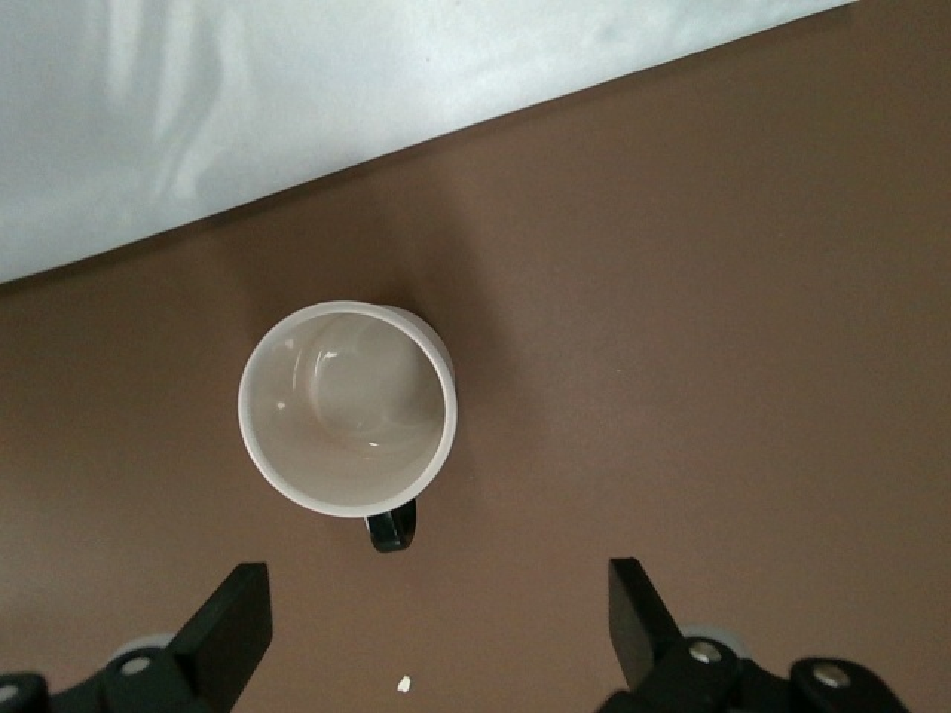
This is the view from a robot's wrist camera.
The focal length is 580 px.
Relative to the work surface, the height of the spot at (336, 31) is 0mm.
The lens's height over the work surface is 328mm.
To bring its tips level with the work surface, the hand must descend 172mm.
